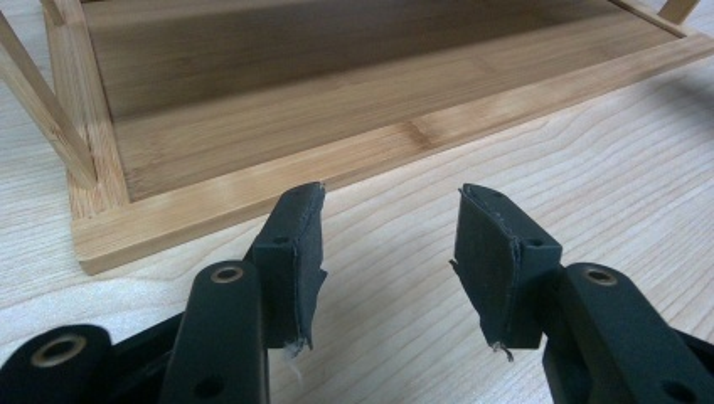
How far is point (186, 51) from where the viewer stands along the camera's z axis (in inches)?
8.67

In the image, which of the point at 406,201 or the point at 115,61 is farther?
the point at 115,61

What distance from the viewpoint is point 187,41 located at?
8.93 inches

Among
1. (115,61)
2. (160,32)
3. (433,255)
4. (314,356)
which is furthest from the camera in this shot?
(160,32)

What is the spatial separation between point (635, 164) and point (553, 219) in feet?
0.260

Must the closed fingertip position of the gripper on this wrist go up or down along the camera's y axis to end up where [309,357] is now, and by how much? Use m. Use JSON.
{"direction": "down", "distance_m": 0.046}

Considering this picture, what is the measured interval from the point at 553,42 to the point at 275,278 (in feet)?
0.978

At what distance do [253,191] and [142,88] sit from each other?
0.099m

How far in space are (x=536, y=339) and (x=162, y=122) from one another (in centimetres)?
18.5

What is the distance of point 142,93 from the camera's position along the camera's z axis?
7.60 inches

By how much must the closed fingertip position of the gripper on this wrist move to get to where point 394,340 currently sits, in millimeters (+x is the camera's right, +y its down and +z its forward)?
(4, 43, 18)

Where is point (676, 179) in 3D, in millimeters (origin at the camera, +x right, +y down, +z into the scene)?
(179, -13, 204)

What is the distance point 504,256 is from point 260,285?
0.167ft

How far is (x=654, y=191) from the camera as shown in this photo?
196 millimetres

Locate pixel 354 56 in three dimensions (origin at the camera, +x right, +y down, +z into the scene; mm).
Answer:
(-2, -95, 237)

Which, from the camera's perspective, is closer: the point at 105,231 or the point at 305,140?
the point at 105,231

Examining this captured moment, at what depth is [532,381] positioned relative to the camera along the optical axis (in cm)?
12.8

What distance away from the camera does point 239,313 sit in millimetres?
61

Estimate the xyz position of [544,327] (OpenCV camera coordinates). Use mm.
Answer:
(39, 26, 76)

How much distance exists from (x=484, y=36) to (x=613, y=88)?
97 mm

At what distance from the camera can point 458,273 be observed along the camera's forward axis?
0.346 ft

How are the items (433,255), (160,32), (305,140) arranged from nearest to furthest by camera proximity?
(433,255), (305,140), (160,32)

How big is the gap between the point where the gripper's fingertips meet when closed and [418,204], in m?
0.062

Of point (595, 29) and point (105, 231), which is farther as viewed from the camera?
point (595, 29)

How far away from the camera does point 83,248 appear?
0.131m

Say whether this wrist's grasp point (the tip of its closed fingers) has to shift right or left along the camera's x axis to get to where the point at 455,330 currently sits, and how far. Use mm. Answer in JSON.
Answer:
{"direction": "right", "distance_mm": 27}

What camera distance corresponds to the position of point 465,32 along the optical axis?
0.275 m
